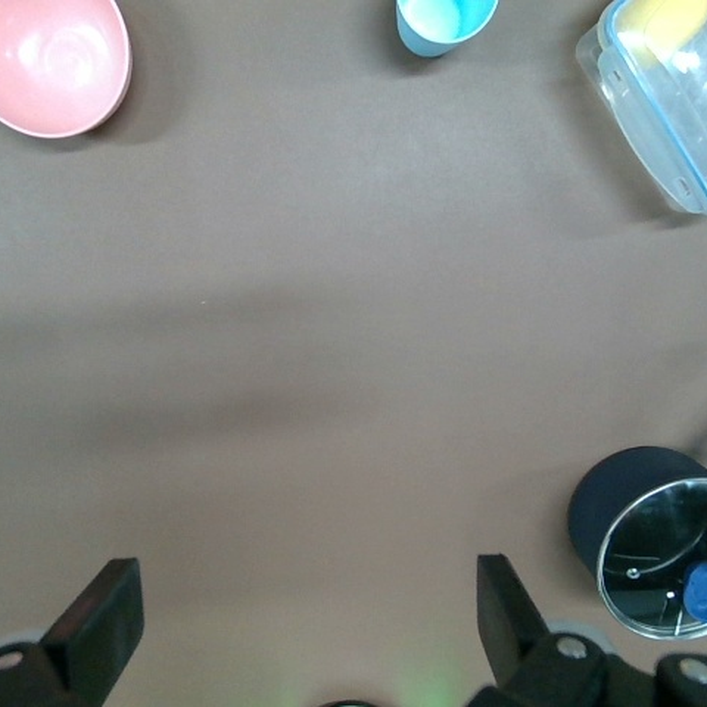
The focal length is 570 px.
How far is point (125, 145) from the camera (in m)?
0.51
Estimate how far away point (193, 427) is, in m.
0.58
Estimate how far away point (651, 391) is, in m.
0.58
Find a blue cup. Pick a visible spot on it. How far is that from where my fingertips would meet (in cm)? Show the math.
Where the fingertips would meet: pixel (312, 563), depth ≈ 16.4 cm
Blue cup: pixel (432, 25), depth ≈ 47.8 cm
Forward = object depth - fingertip depth = 47.8 - 16.4 = 31.4 cm
Right of the fingertips ≈ 8.0 cm
Down from the fingertips ≈ -33.8 cm
Distance = √(forward² + right² + down²) = √(31.4² + 8.0² + (-33.8)²) = 46.8 cm
